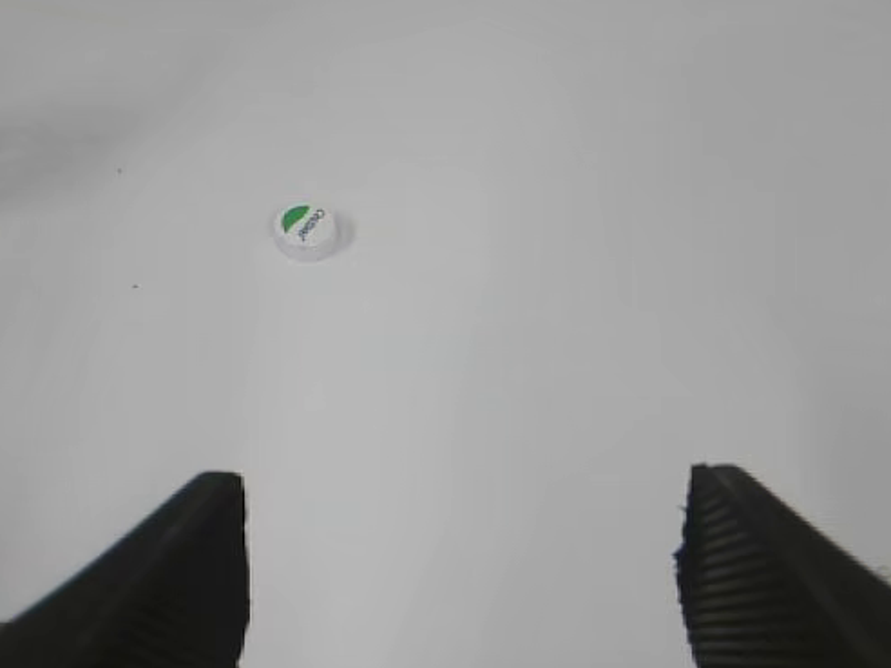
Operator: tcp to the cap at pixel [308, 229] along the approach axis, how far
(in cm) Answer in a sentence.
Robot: Along the tool axis, the cap at pixel [308, 229] sits beyond the tool tip by 33.8 centimeters.
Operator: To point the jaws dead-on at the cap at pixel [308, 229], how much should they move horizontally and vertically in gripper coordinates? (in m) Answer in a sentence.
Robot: The sideways and vertical offset from the gripper's axis to the cap at pixel [308, 229] is 0.077 meters left and 0.058 meters down.
